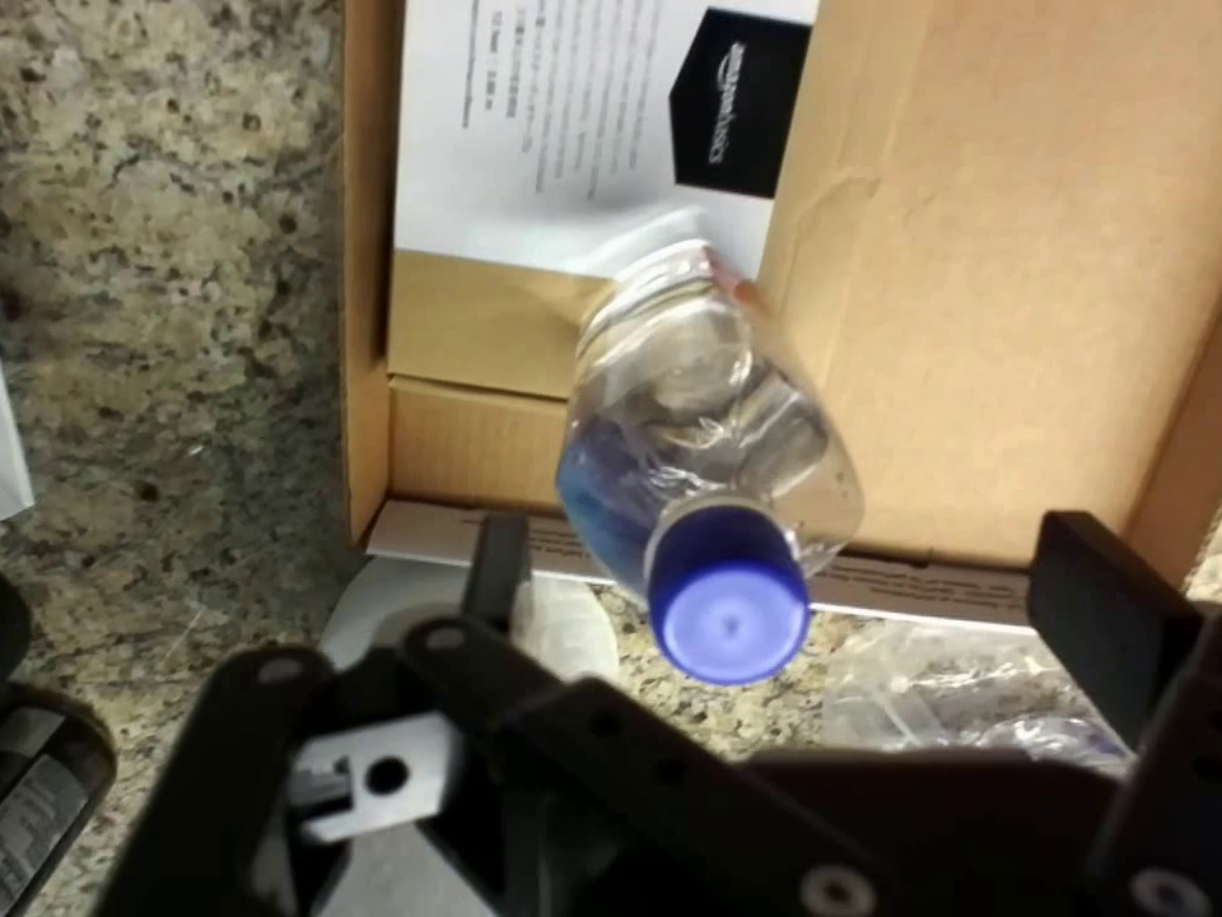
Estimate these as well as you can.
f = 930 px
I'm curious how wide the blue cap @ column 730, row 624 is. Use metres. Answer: 0.029 m.
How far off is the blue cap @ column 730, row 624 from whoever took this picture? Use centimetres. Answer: 17.1 cm.
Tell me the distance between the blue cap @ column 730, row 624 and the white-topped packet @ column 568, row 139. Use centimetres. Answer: 19.6 cm.
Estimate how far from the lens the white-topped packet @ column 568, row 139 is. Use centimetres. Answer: 30.8 cm.
